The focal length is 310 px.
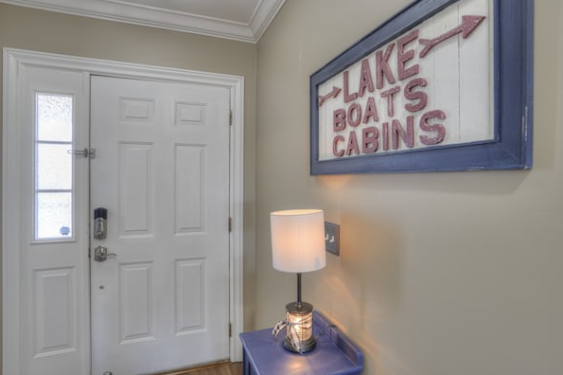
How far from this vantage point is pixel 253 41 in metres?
2.28

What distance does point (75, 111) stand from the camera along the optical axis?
6.32 ft

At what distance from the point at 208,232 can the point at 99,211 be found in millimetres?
694

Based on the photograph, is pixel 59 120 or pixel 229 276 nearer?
pixel 59 120

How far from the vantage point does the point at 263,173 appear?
212 cm

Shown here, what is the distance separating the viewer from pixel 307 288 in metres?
1.51

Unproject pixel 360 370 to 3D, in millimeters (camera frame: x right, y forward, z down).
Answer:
(269, 1065, 620)

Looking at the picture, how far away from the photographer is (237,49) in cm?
227

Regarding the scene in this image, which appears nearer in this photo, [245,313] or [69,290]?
[69,290]

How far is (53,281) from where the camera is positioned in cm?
191

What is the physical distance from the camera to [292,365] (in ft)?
3.51

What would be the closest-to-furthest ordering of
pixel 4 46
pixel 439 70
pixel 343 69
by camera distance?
pixel 439 70 → pixel 343 69 → pixel 4 46

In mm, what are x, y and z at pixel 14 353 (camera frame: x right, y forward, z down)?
(-1542, 1825, 958)

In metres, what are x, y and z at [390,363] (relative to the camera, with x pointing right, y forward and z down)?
(0.33, 0.97, 0.54)

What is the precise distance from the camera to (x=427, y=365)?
2.75ft

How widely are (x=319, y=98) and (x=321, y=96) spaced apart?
2 cm

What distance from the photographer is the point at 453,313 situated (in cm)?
76

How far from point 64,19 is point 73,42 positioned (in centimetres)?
14

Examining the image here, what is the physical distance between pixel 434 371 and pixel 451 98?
696 mm

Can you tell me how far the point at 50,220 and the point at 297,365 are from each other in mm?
1724

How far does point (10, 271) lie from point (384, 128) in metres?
2.17

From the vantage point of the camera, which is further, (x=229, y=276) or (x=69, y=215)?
(x=229, y=276)

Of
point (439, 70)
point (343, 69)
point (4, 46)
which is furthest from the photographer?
point (4, 46)
